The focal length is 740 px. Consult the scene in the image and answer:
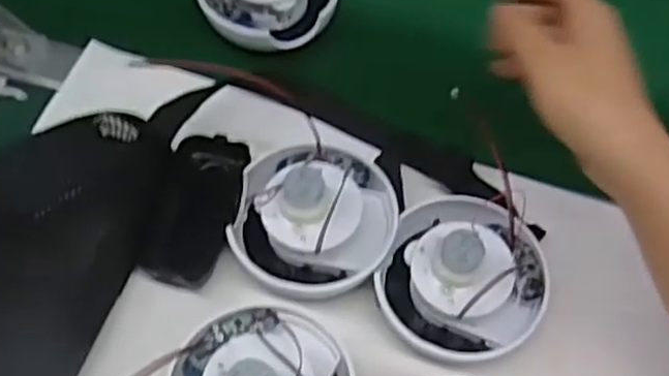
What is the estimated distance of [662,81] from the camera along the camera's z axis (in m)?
1.355

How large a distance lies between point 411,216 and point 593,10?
163 mm

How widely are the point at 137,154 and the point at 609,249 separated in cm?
32.7

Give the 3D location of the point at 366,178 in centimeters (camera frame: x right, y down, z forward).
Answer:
(2.2, -0.5, 50.4)

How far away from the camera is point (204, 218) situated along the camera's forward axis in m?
0.514

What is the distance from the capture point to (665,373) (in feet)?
1.505

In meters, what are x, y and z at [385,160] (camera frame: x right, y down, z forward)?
(0.038, -0.018, 0.541)

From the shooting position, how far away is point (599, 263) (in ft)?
1.626

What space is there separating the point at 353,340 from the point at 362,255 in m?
0.056

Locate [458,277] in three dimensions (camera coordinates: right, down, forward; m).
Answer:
(0.074, 0.054, 0.435)

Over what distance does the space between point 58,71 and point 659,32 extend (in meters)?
1.040

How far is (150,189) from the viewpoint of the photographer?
51.3cm

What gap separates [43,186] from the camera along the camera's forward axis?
47.4 centimetres

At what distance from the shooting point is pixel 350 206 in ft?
1.543

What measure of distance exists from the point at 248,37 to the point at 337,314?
9.02 inches

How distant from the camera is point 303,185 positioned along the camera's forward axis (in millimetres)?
456

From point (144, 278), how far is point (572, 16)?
1.019ft

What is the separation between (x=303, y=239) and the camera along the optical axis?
0.461m
